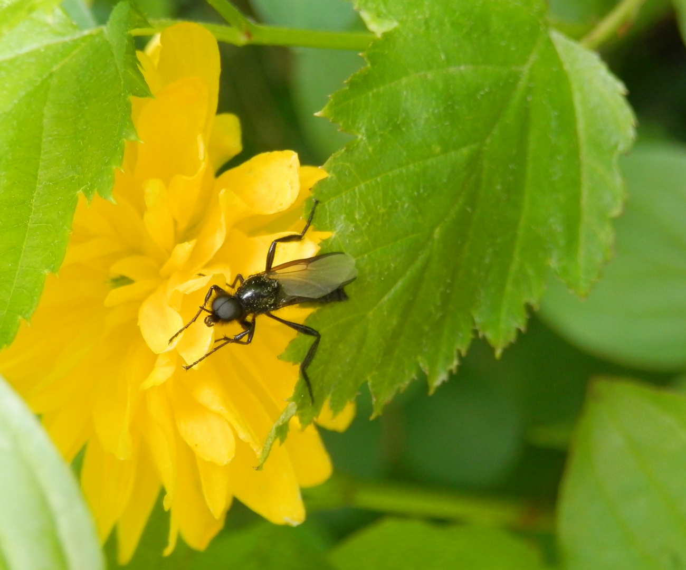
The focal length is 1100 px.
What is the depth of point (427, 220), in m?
0.078
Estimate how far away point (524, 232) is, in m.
0.081
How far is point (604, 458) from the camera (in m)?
0.097
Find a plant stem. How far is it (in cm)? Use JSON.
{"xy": [428, 505], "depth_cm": 10.8}
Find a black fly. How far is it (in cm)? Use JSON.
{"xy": [278, 295], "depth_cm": 8.7}
